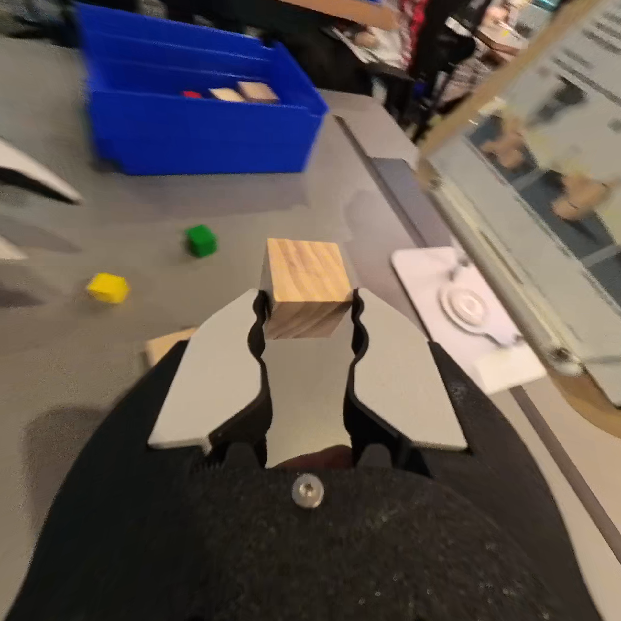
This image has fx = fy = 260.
which one closer to camera, the point at (x=434, y=58) or the point at (x=561, y=230)?
The point at (x=561, y=230)
What's the length of the vector from the point at (x=251, y=289) to the point at (x=604, y=577)?
16.8 inches
Which has the larger distance to the camera, the point at (x=251, y=289) or the point at (x=335, y=452)?
The point at (x=335, y=452)
Would the point at (x=604, y=577) be more than 20 inches from the camera in this shot? Return a boolean.
False
